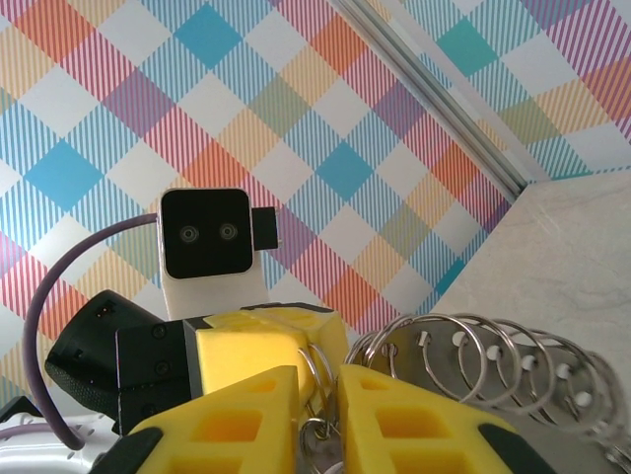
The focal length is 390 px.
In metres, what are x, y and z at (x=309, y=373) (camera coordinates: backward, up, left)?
(-0.099, -0.035, 0.000)

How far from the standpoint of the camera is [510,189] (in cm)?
83.9

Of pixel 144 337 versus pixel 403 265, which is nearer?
pixel 144 337

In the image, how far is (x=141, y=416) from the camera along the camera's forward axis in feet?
0.496

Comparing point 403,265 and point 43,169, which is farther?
point 403,265

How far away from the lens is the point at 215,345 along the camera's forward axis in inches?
4.39

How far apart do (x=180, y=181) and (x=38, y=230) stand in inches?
9.52

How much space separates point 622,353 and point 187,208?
471 mm

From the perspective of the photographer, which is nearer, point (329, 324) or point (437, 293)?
point (329, 324)

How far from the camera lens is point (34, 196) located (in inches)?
24.91

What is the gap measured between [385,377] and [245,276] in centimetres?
11.9

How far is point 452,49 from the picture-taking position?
0.689 m

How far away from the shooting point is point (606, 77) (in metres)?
0.535

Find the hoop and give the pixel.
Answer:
(493,370)

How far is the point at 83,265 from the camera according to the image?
0.656m

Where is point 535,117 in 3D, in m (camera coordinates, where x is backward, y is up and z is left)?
(-0.673, 0.212, -0.394)

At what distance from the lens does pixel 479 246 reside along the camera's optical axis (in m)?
0.841

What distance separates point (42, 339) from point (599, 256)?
86.1cm
